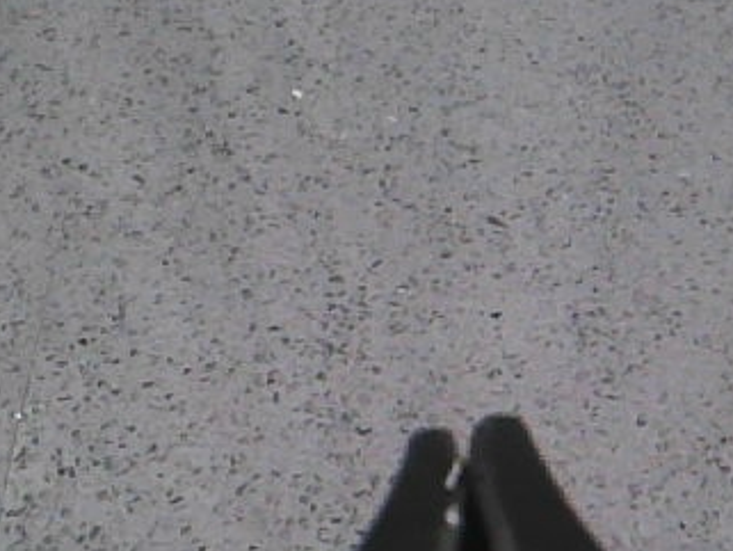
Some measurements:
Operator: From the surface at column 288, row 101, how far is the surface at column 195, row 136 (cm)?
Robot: Just about 3.1cm.
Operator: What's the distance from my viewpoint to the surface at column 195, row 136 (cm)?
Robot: 34.5cm from the camera.
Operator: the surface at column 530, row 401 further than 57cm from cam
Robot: no
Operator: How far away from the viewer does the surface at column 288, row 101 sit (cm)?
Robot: Estimated at 35.5cm.
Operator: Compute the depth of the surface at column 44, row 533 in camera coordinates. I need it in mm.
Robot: Maybe 267mm.
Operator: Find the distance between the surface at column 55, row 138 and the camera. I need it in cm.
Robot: Maybe 34.5cm.
